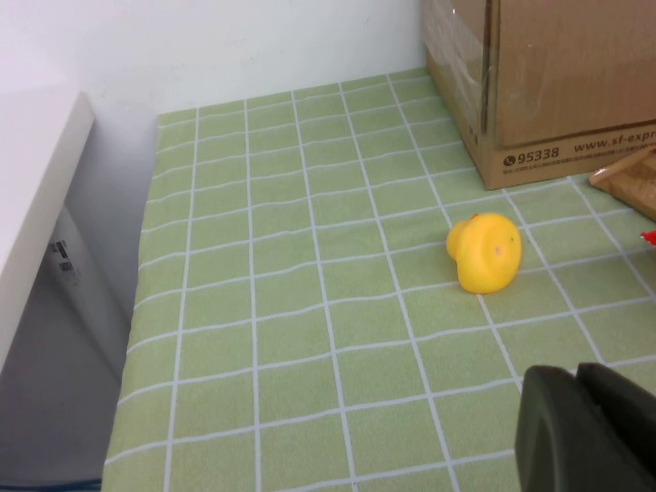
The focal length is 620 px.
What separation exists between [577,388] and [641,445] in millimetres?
14

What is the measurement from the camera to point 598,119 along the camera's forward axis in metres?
0.428

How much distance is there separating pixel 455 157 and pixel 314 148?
12.3 cm

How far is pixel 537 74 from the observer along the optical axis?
15.72 inches

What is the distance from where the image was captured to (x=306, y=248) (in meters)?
0.446

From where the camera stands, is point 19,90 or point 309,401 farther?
point 19,90

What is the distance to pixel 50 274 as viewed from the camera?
615mm

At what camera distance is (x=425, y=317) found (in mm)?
385

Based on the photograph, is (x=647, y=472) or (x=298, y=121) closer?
(x=647, y=472)

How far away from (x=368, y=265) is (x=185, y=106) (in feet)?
0.978

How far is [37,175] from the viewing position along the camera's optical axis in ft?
1.599

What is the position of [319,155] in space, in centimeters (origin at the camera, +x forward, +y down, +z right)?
(53.4, -8.6, -0.4)

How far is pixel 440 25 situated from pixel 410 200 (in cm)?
15.5

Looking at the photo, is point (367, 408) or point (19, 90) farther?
point (19, 90)

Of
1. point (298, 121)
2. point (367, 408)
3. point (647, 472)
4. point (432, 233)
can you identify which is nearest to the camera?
point (647, 472)

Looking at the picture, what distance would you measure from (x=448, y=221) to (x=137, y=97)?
339 mm

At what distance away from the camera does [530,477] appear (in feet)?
0.342

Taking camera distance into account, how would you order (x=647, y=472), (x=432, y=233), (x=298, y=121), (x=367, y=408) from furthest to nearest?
(x=298, y=121)
(x=432, y=233)
(x=367, y=408)
(x=647, y=472)

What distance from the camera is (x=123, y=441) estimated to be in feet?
1.142

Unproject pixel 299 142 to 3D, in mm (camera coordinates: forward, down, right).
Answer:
(553, -100, -22)

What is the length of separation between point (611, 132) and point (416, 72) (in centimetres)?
23.3

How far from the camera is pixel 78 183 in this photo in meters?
0.662

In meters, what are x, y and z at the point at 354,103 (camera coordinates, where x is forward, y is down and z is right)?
(0.593, -0.145, 0.029)
